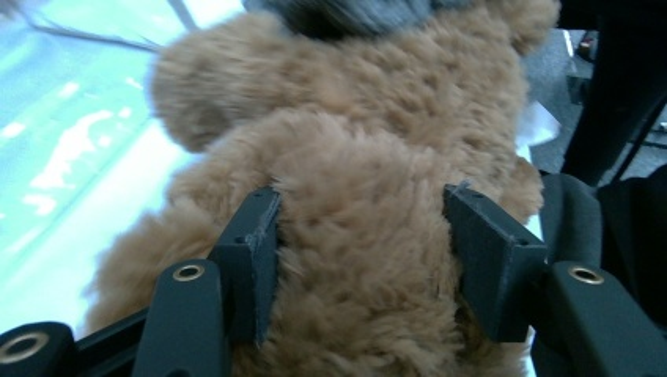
What distance is the spot at pixel (609, 198) from the camera at? Roughly is fine. Answer in a sentence. The spot at pixel (609, 198) sits about 0.32 metres away.
The spot at pixel (656, 157) is how far from the camera? Roughly is fine. Tell me briefly. 1.06 metres.
How far off is the spot at pixel (43, 90) from whoever took this picture? Roughly is fine. Answer in a sentence. Its depth is about 0.29 metres.
